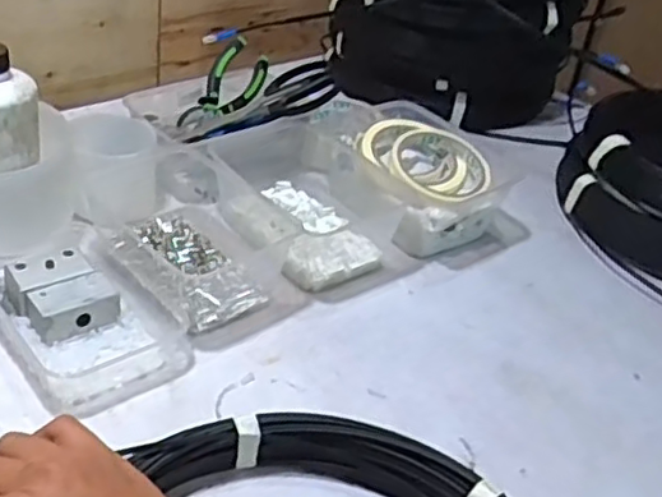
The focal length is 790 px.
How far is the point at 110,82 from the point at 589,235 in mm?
633

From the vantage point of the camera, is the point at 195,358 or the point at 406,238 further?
the point at 406,238

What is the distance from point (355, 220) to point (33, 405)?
377mm

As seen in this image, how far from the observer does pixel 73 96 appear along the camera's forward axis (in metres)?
1.021

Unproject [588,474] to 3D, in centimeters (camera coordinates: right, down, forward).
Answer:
(16.3, 14.6, 52.8)

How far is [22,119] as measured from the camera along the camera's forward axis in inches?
23.06

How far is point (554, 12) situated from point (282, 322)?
1.586ft

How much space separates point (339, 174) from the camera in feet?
2.557

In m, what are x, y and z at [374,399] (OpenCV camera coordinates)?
(0.030, 0.109, 0.572)

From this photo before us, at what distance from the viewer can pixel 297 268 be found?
66.2 centimetres

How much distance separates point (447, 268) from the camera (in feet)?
2.377

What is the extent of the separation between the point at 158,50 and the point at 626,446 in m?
0.789

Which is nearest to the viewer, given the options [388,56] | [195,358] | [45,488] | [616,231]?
[45,488]

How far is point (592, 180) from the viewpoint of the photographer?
2.550 feet

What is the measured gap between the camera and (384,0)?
0.898 meters

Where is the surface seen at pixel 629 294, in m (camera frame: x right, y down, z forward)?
(0.249, 0.041, 0.712)

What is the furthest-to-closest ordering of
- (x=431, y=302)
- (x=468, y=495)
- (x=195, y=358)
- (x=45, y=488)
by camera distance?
(x=431, y=302), (x=195, y=358), (x=468, y=495), (x=45, y=488)

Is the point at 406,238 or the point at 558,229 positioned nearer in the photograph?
the point at 406,238

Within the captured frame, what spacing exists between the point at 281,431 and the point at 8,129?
1.027 ft

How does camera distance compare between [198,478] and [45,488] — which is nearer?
[45,488]

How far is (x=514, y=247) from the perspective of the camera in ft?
2.499

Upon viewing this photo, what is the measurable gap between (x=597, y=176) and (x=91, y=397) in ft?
1.658

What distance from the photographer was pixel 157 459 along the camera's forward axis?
0.442 m
